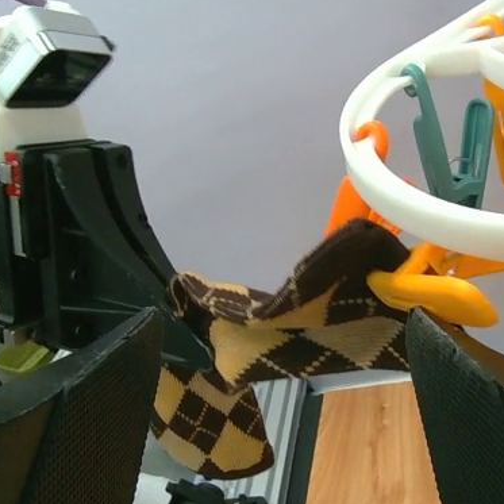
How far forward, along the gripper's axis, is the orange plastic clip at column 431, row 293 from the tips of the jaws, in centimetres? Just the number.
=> 1.1
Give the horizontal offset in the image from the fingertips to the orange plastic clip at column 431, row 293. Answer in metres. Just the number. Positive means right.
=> 0.044
